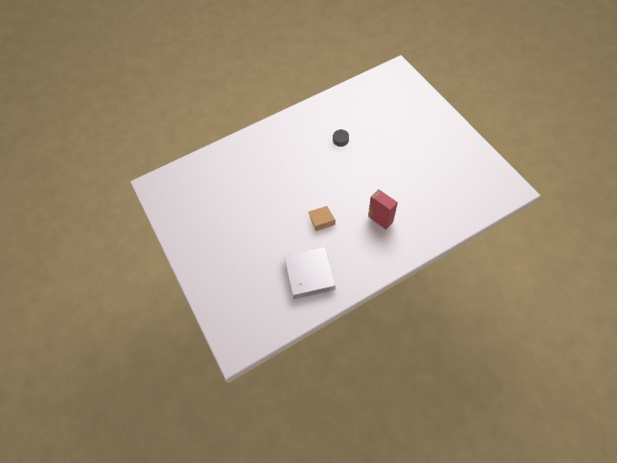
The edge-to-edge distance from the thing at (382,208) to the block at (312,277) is 4.9 inches.
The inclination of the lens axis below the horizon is 62 degrees.
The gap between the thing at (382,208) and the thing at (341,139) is 7.3 inches.
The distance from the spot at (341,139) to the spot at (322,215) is 8.2 inches.
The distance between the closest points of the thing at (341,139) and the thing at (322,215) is 6.5 inches.
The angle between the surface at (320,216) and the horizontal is 24 degrees.
